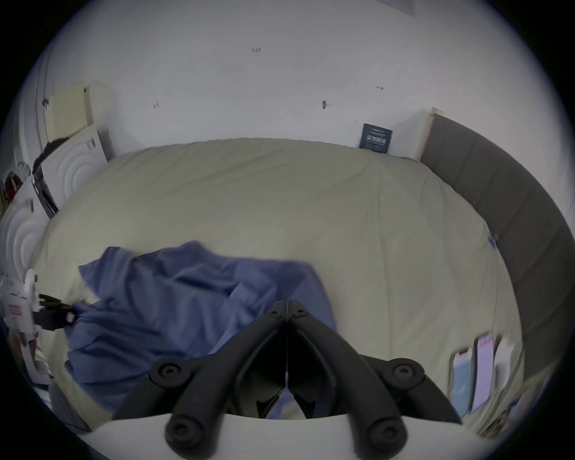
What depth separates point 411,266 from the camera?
0.843ft

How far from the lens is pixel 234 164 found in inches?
19.34

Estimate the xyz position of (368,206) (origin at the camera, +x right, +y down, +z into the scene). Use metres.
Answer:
(0.190, -0.057, 0.369)

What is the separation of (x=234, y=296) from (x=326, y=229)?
0.651ft

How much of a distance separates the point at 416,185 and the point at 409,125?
53.2 cm

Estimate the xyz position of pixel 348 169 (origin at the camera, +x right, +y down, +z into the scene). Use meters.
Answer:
(0.196, -0.194, 0.501)

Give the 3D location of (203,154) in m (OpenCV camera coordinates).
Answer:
(-0.329, -0.298, 0.573)

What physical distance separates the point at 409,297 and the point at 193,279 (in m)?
0.335

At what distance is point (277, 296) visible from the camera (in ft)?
0.663

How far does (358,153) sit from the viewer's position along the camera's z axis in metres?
0.643

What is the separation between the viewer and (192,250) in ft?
0.822

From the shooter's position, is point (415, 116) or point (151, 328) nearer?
point (151, 328)

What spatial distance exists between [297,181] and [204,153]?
16.68 inches

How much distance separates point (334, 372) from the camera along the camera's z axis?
0.150 feet

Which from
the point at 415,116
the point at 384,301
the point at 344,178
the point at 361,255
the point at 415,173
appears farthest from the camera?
the point at 415,116

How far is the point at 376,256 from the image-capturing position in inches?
10.76

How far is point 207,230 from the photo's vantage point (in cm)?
29.5

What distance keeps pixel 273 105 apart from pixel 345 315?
90.6cm

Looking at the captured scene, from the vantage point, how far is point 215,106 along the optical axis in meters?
0.696

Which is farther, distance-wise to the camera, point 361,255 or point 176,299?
point 361,255

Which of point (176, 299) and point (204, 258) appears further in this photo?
point (204, 258)

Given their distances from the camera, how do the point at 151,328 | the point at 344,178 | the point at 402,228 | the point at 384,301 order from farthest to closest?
the point at 344,178
the point at 402,228
the point at 384,301
the point at 151,328

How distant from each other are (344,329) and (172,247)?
0.301m
